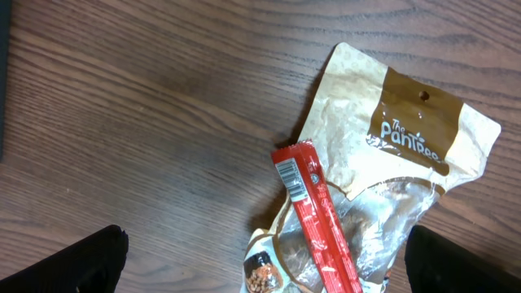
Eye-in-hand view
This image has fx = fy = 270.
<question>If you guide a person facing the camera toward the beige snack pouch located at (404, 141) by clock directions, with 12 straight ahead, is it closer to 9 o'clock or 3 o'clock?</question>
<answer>9 o'clock</answer>
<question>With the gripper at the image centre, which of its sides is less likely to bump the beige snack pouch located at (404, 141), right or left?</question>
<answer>left</answer>
